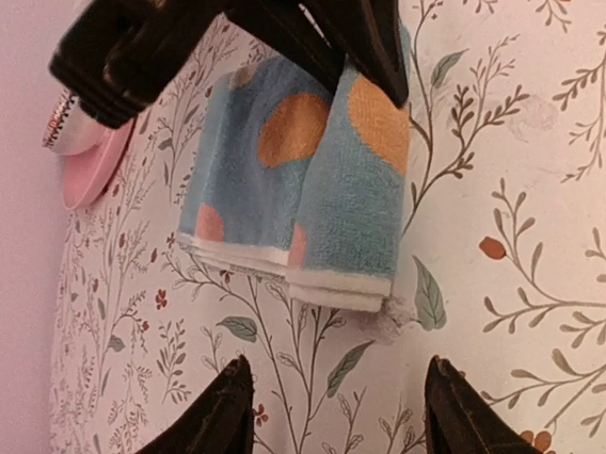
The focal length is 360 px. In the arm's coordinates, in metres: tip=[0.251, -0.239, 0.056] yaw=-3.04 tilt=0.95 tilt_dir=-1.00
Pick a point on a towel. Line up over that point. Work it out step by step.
Towel: pixel (311, 188)
Spot straight below the gripper: (410, 360)
Offset right in the picture ≈ -0.019 m
Offset up in the picture ≈ 0.066 m
Picture right, in the arm's axes = (cos(yaw), sin(yaw)) = (cos(-3.04), sin(-3.04)) = (-0.995, -0.101)
Picture up, in the arm's axes = (-sin(yaw), cos(yaw)) = (0.101, -0.995)
Move = offset right × picture right + offset up × picture up = -0.019 × (-0.995, -0.101) + 0.066 × (0.101, -0.995) = (0.026, -0.064) m
Goal = tip + move = (0.251, -0.239) + (0.026, -0.064) = (0.277, -0.303) m
Length of the move = √(0.026² + (-0.064)²) = 0.069 m
Already lined up (within 0.02 m)? 0.069 ≥ 0.02, so no
